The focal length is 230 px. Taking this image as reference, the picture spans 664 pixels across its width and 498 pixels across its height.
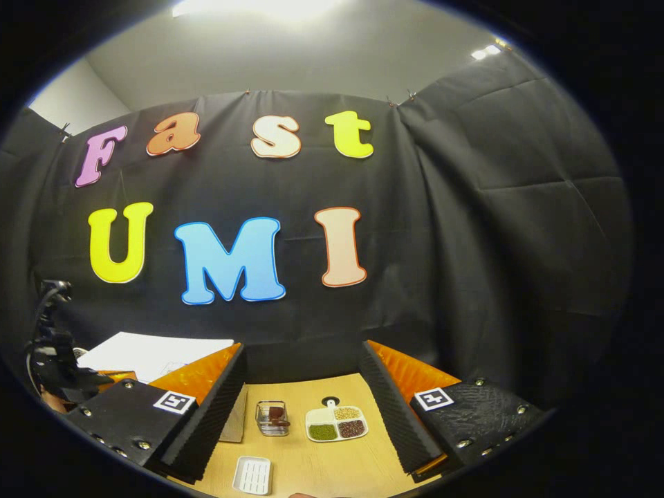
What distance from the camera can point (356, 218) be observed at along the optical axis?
770 millimetres

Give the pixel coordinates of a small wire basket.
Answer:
(272,418)

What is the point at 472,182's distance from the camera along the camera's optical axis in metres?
0.608

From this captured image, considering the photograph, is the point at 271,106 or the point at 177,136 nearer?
the point at 177,136

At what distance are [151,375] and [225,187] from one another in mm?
633

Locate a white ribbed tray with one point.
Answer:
(252, 474)

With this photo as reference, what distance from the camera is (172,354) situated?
359 millimetres

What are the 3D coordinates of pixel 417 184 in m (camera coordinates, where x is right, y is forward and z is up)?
(0.345, 0.800, 0.288)

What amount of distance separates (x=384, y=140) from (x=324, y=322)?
0.854 m

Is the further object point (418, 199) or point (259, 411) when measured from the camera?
point (418, 199)

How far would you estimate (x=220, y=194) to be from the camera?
61.4 cm

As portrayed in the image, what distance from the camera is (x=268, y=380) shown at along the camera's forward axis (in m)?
0.605

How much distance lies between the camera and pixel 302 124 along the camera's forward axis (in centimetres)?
73.1

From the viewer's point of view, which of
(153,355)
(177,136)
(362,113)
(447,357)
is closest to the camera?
(153,355)

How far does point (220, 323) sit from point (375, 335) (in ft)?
1.778

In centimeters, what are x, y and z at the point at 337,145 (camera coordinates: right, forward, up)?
(3.2, 76.9, 45.1)

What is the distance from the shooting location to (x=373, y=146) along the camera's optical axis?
2.660ft

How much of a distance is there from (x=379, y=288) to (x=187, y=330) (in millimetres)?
678

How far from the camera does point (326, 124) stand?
76.2cm
